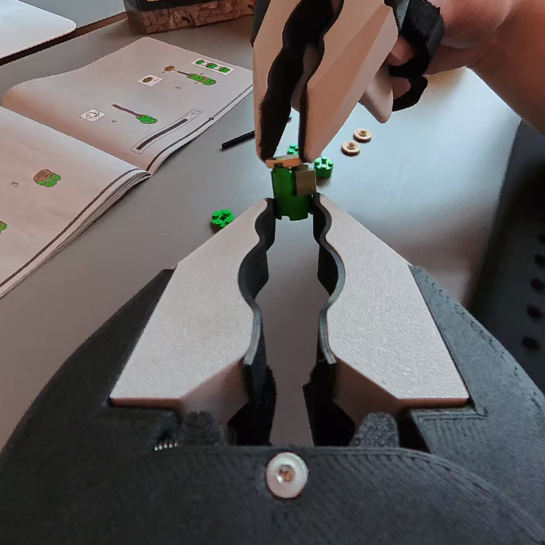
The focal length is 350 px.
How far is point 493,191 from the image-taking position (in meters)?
0.278

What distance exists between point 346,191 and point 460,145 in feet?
0.451

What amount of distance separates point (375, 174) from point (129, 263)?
20.3 centimetres

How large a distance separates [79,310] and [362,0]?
215 mm

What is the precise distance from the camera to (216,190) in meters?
0.272

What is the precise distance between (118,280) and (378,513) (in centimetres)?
21.0

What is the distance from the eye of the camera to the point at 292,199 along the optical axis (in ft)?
0.437

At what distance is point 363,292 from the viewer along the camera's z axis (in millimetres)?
87

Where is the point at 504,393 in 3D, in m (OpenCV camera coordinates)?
(0.043, 0.022, 0.065)

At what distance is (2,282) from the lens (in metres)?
0.224

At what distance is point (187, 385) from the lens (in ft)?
0.232

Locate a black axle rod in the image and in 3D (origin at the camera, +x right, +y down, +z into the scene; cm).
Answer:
(238, 139), at (-2.9, -12.1, 30.1)

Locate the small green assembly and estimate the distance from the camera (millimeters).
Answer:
[288, 194], 132 millimeters

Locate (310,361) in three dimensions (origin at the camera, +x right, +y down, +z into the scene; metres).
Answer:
(0.022, 0.047, 0.201)

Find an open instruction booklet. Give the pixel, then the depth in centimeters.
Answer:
[15, 198], 25.6 centimeters

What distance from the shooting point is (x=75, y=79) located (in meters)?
0.348

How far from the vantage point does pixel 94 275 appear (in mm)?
229
